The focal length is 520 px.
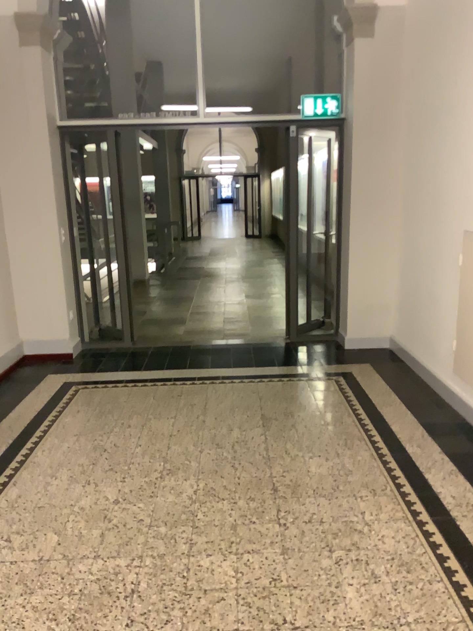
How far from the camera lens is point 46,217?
4766 mm

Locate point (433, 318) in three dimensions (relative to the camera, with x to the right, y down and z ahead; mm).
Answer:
(1481, 70, 3879)

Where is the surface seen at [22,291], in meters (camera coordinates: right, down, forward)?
(-2.00, -0.17, 4.88)

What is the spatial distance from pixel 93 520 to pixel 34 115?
3626 mm

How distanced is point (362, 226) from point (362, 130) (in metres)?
0.85

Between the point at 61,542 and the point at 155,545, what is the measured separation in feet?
1.38

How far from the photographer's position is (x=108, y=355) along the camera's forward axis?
4832 millimetres

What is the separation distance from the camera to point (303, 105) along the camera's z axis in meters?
4.91

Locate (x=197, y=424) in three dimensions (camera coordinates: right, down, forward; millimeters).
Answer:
(-258, 774, 3482)

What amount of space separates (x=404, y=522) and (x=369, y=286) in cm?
287

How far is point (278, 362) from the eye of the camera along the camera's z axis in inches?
180

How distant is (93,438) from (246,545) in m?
1.42

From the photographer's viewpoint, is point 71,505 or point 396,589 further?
point 71,505

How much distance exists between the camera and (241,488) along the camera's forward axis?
2.70 meters

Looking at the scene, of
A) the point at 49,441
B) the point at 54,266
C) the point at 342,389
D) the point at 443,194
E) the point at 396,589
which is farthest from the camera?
the point at 54,266

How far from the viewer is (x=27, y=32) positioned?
4.42 meters

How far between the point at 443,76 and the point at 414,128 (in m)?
0.71

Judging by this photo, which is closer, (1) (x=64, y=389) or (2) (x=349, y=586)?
(2) (x=349, y=586)

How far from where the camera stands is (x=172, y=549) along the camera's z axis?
2.25 m

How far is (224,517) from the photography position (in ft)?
8.05

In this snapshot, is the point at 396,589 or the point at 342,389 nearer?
the point at 396,589

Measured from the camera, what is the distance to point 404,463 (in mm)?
2904

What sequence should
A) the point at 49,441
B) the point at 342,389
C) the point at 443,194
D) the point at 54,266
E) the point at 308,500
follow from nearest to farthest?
the point at 308,500 → the point at 49,441 → the point at 443,194 → the point at 342,389 → the point at 54,266
